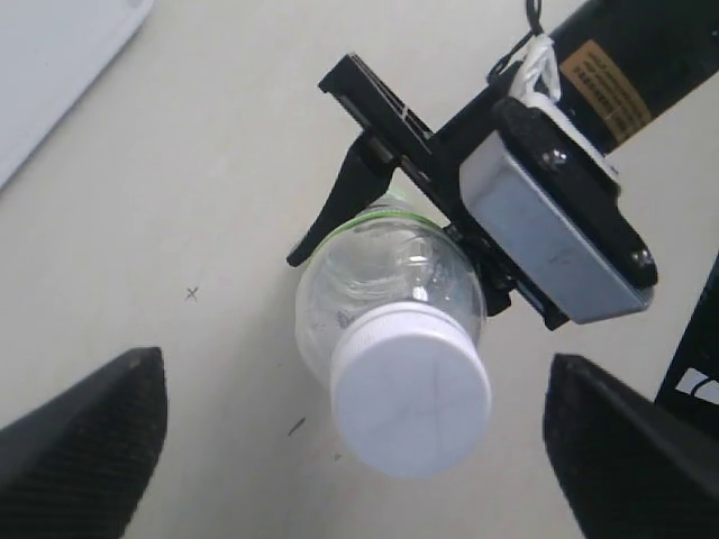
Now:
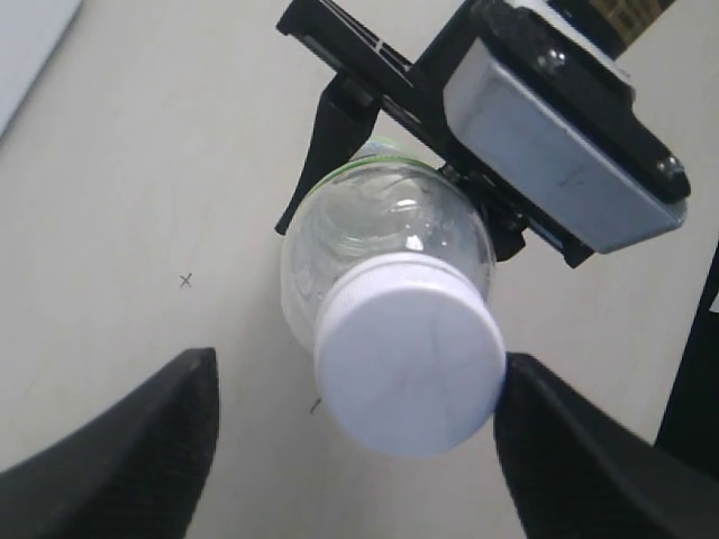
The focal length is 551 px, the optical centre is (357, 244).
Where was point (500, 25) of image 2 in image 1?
[516, 124]
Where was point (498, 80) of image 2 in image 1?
[509, 169]
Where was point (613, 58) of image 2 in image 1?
[606, 155]
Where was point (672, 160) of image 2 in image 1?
[644, 252]
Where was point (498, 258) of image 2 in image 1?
[488, 314]
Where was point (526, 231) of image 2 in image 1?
[512, 292]
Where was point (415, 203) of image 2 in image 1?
[425, 260]
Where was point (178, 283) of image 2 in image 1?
[183, 295]
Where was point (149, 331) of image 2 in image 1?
[151, 337]
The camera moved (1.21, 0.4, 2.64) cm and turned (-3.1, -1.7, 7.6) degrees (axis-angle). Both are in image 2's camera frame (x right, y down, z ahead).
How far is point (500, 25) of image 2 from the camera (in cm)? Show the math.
Same point in image 1: (516, 124)
Lens distortion: small
Corrected for the turn = (516, 124) rotated by (3.1, 1.7, -7.6) degrees = (517, 70)
Shift in y = 70 - 25 = 45 px
Pixels from centre = 70 - 244 = -174 px
Depth = (focal length · move down - pixels from centre · move ahead) / shift = (551 · 0.4 - (-174) · 2.64) / 45 = (220.4 - (-459.36)) / 45 = 679.76 / 45 = 15.1 cm
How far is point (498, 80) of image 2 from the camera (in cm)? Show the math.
Same point in image 1: (509, 169)
Lens distortion: small
Corrected for the turn = (509, 169) rotated by (3.1, 1.7, -7.6) degrees = (515, 117)
Shift in y = 117 - 80 = 37 px
Pixels from centre = 117 - 244 = -127 px
Depth = (focal length · move down - pixels from centre · move ahead) / shift = (551 · 0.4 - (-127) · 2.64) / 37 = (220.4 - (-335.28)) / 37 = 555.68 / 37 = 15.0 cm
